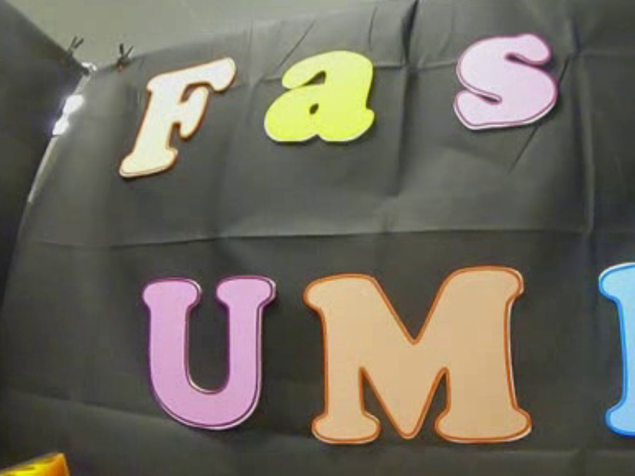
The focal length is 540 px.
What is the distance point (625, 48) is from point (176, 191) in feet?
2.845

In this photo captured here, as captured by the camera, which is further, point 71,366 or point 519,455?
point 71,366

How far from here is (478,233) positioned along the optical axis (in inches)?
29.67

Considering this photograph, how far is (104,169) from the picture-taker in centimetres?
115.7

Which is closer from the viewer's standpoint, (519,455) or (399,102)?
(519,455)

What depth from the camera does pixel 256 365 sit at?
2.669 feet

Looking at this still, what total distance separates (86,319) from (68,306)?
0.239 feet

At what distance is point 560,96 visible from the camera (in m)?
0.795

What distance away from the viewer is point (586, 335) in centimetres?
64.4

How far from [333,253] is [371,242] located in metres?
0.062

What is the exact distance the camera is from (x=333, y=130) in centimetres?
93.3

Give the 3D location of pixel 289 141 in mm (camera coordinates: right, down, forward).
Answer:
(-57, -195, 964)

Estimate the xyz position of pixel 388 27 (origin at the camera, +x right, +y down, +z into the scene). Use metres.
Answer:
(0.107, -0.478, 1.004)

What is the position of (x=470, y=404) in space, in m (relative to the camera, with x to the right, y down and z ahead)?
(0.199, 0.251, 0.668)

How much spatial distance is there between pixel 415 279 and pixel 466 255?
8.3cm

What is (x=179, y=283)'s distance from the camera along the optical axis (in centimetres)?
93.5

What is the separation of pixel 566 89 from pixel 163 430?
92.7cm

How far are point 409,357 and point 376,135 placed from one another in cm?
41.9

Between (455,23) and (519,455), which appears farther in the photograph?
(455,23)

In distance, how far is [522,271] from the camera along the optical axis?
0.708 metres

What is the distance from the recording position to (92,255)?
106.2cm
